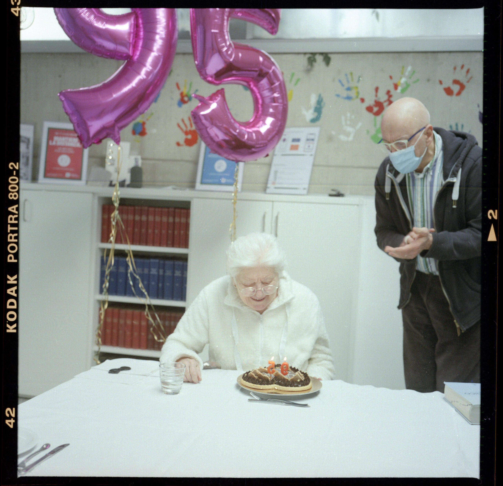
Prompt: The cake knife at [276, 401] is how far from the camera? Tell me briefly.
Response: 7.6 ft or so.

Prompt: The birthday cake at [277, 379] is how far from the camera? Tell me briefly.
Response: 7.7 ft or so.

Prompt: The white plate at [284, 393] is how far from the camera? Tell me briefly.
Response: 7.6 ft or so.

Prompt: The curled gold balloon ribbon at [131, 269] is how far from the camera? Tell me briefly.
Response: 8.4 ft or so.

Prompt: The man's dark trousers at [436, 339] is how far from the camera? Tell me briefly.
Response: 8.4 ft or so.

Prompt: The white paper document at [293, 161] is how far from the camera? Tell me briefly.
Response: 8.5 ft or so.

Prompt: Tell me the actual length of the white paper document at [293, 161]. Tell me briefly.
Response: around 0.9 ft

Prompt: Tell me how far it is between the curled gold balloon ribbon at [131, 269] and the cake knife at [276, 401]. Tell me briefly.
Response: My estimate is 2.4 ft.

